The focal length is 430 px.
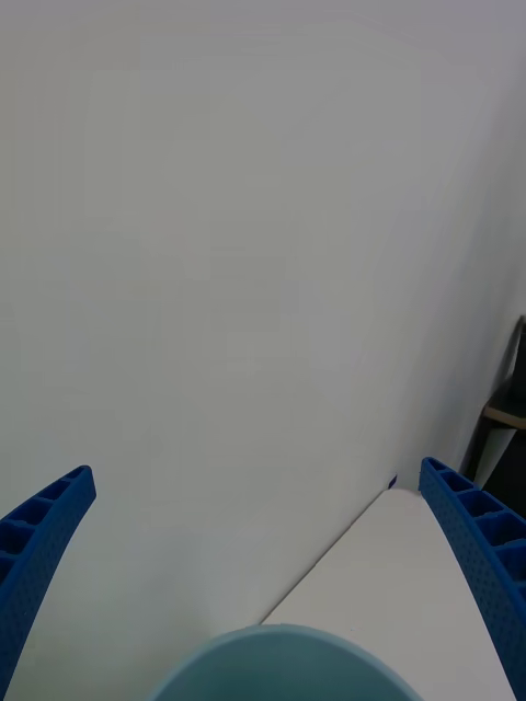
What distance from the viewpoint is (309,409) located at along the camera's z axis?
1.317 ft

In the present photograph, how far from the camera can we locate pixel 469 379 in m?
0.88

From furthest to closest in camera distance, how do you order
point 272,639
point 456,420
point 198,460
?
point 456,420 → point 198,460 → point 272,639

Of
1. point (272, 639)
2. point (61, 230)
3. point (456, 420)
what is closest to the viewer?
point (61, 230)

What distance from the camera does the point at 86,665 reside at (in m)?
0.28

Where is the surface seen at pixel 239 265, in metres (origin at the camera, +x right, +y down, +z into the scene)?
(-0.014, -0.055, 0.272)

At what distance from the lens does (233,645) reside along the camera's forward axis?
9.01 inches

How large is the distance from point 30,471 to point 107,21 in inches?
7.91

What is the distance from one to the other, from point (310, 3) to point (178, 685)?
1.234 ft

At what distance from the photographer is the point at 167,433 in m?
0.27

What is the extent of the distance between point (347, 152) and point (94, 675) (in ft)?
1.35

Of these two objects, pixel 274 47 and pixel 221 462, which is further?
pixel 221 462

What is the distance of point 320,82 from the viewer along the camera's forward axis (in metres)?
0.27

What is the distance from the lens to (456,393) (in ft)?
2.72

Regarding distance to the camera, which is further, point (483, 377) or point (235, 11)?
point (483, 377)

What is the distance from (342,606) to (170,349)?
39.5 cm

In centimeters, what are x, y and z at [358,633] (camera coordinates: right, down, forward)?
(10.4, 29.9, 45.4)

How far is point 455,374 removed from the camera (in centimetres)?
77.8

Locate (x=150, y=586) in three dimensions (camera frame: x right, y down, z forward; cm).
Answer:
(-8.0, 16.8, 30.8)

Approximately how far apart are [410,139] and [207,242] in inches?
9.78

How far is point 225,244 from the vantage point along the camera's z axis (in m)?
0.26

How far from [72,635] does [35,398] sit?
16.9 cm

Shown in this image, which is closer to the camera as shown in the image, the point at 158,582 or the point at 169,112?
the point at 169,112
